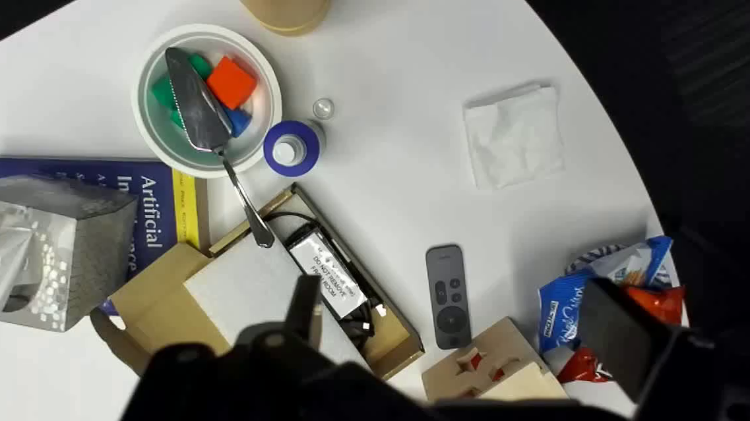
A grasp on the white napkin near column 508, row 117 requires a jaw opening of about 10.7 centimeters.
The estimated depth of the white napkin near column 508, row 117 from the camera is 56.1 centimeters.
